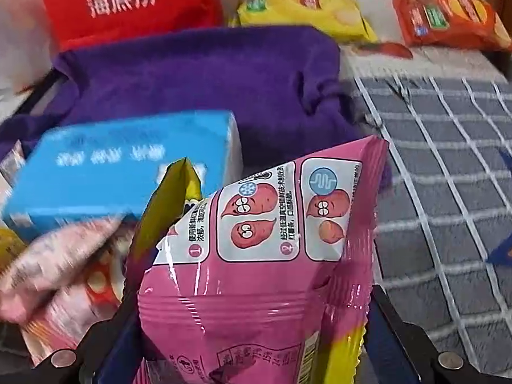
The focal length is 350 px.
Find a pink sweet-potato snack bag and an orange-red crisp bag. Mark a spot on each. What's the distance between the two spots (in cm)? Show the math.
Pink sweet-potato snack bag: at (255, 292), depth ≈ 8.3 cm
Orange-red crisp bag: at (432, 17), depth ≈ 39.9 cm
Difference in the image plane ≈ 36.8 cm
Depth difference = 39.9 - 8.3 = 31.6 cm
Straight-line distance = √(difference in the image plane² + depth difference²) = √(36.8² + 31.6²) = 48.5 cm
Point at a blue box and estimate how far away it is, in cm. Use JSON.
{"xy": [84, 172], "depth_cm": 19.9}
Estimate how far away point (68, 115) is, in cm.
34.6
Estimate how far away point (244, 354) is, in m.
0.08
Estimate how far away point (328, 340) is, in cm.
8.9
